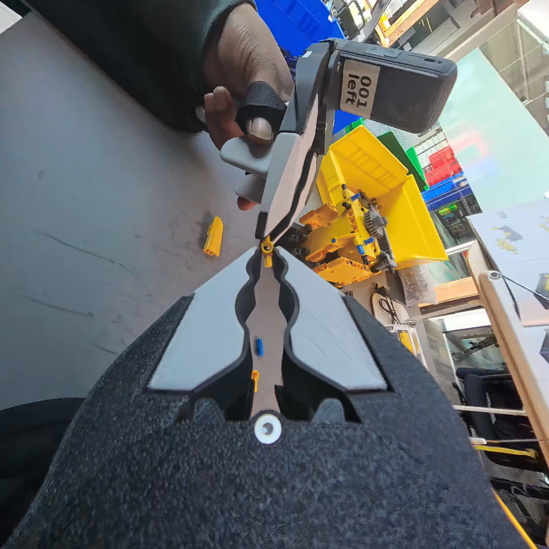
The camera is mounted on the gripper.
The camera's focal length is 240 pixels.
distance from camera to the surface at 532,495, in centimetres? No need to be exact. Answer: The depth of the surface at 532,495 is 119 cm.
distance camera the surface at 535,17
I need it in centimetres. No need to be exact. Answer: The distance from the camera to the surface at 535,17 is 366 cm.
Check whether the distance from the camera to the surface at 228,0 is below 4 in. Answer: no
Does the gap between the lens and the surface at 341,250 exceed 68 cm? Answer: no
